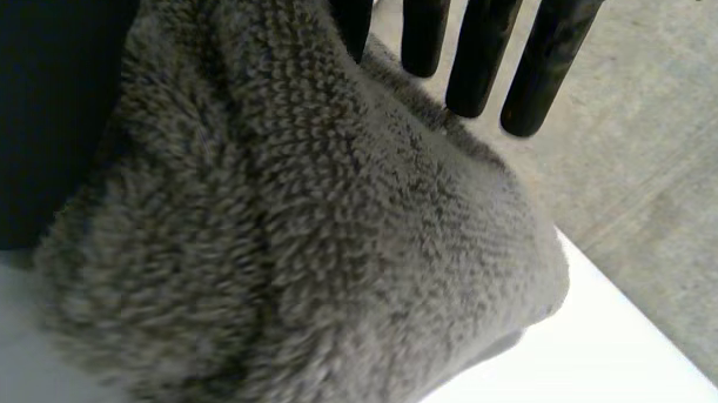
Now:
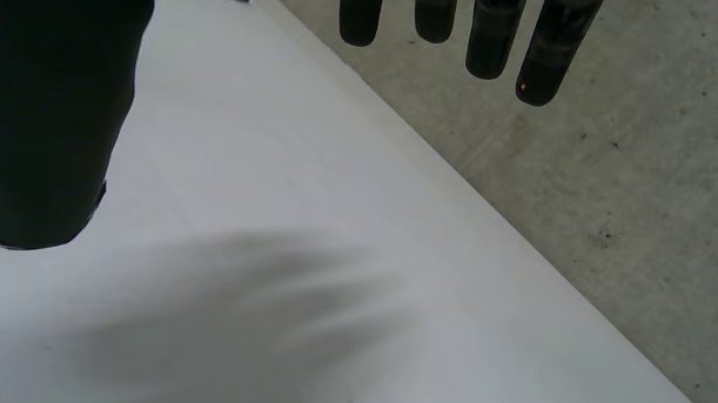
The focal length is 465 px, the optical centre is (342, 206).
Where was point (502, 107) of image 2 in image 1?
[640, 183]
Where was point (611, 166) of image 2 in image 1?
out of view
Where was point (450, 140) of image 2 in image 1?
[572, 214]
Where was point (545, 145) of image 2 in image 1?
[697, 231]
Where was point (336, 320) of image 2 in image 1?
out of view
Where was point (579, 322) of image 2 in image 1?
out of view
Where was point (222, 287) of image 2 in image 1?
out of view
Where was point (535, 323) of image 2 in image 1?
out of view
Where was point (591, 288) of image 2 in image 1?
out of view
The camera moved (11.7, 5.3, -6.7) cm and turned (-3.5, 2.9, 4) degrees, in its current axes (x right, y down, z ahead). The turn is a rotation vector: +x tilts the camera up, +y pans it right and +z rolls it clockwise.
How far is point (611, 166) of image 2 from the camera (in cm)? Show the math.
Same point in image 1: out of view, so can't triangulate
Depth ≈ 59.5 cm
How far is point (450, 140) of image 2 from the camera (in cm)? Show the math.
Same point in image 1: (572, 214)
Lens distortion: small
With the camera's turn undone = (572, 214) rotated by (3.5, -2.9, -4) degrees = (543, 171)
Disparity in x = 543 - 450 = 93 px
Pixels from centre = 543 - 342 = 201 px
Depth = (focal length * move right - pixels from centre * move ahead) / disparity = (465 * 11.7 - 201 * (-6.7)) / 93 = (5440.5 - (-1346.7)) / 93 = 6787.2 / 93 = 73.0 cm
